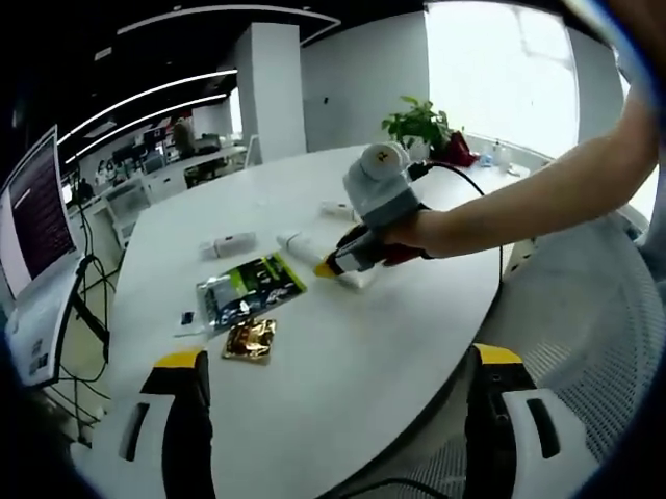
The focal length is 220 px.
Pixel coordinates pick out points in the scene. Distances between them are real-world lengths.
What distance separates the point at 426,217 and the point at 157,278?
0.483 metres

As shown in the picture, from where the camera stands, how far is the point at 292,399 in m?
0.181

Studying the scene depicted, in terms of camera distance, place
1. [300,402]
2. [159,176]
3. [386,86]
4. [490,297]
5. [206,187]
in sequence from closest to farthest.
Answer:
1. [300,402]
2. [490,297]
3. [206,187]
4. [159,176]
5. [386,86]

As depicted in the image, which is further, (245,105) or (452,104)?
(245,105)

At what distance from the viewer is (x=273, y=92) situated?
2244mm

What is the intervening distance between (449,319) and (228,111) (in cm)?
635.6

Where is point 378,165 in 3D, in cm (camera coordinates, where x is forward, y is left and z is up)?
(18.9, -3.7, 7.7)

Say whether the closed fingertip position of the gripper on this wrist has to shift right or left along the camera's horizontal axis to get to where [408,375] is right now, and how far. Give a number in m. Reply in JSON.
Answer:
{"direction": "right", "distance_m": 0.076}

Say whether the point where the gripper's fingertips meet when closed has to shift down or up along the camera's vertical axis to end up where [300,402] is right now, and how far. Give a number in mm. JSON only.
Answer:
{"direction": "down", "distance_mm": 101}

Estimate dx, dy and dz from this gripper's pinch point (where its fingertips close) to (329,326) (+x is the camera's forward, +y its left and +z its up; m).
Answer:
(0.134, 0.008, -0.043)

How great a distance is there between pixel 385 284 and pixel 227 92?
20.822 ft

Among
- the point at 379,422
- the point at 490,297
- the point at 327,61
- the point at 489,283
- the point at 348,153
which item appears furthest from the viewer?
the point at 327,61

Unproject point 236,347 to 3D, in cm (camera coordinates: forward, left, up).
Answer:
(22.8, 12.2, -11.8)

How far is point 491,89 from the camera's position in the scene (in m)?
1.387

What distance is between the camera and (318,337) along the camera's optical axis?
246 mm

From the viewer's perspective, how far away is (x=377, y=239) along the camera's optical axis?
234 millimetres

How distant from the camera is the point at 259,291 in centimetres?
30.9

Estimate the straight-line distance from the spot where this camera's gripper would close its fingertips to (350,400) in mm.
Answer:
113

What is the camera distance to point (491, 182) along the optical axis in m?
0.772

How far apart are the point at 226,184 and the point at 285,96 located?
2.358 meters

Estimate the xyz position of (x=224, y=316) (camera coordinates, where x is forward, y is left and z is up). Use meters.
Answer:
(0.266, 0.156, -0.092)

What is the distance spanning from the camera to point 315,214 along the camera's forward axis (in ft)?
1.703

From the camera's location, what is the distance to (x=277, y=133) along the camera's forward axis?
258.6 cm

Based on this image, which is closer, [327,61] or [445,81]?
[445,81]

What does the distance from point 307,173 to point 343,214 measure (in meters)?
0.463

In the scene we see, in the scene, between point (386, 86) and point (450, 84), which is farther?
point (386, 86)

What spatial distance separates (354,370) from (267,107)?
302.6cm
